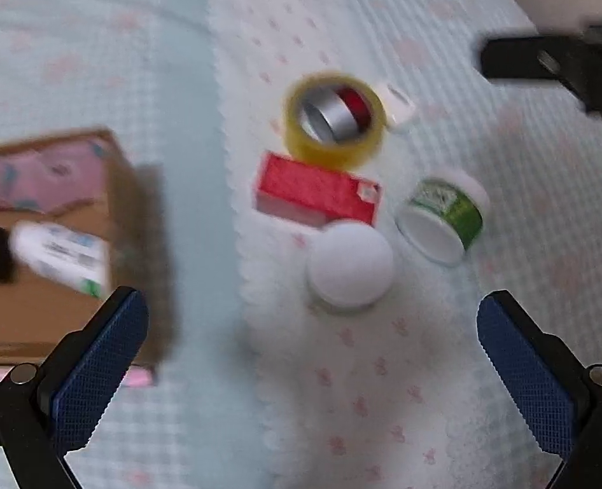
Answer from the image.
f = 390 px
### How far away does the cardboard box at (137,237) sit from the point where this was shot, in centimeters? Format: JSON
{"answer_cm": 33.2}

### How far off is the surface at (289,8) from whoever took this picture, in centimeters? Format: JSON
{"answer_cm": 47.3}

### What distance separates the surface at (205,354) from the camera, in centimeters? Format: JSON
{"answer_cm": 31.7}

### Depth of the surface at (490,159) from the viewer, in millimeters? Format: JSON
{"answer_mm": 409}

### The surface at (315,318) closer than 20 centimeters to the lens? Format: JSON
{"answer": false}

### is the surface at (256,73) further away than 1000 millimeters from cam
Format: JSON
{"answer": false}

